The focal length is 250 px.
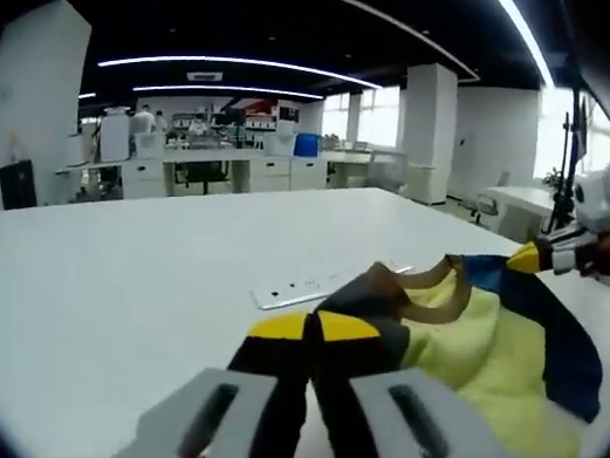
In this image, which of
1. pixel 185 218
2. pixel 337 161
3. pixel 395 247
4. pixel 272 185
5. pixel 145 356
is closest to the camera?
pixel 145 356

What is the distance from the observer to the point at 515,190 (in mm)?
1920

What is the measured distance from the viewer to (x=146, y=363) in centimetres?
19.3

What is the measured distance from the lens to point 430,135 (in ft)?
12.24

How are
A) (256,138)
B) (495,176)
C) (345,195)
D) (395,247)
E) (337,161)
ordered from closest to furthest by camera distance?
(395,247), (345,195), (337,161), (495,176), (256,138)

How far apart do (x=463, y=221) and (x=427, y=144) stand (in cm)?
377.6

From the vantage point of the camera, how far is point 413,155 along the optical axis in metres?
4.10

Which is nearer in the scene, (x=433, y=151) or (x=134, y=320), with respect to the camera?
(x=134, y=320)

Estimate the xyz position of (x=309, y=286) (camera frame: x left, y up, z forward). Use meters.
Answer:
(-0.007, -0.088, 0.371)

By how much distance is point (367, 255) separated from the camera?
477 millimetres

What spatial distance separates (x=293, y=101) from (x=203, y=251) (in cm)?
631.0

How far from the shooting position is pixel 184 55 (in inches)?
136.77

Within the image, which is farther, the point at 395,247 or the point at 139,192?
the point at 139,192

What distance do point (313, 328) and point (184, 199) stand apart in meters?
0.77

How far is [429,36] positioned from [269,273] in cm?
403.2

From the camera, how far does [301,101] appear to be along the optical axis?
5.78m

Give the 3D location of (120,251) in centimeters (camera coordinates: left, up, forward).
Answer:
(37.0, -5.3, 39.2)

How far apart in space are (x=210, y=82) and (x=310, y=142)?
15.669ft

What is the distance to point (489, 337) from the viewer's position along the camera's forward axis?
163 mm

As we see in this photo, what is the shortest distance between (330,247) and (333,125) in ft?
19.76

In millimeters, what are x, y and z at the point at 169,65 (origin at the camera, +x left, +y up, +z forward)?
(3166, 3660, 4091)

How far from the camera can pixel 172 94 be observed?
5.17m
